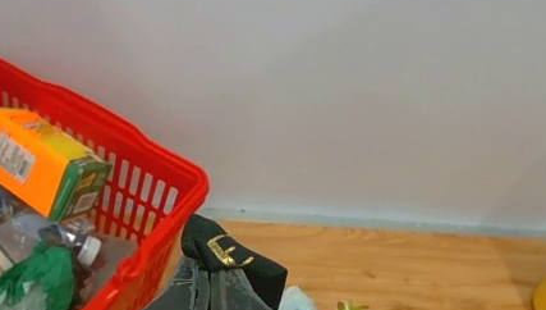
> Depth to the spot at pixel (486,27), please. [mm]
709 mm
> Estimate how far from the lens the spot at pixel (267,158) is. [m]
0.808 m
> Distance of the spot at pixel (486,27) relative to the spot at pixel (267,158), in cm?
32.4 cm
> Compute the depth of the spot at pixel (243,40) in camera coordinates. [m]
0.673 m
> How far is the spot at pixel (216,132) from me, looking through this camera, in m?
0.762 m
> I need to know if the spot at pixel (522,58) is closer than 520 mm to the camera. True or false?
false
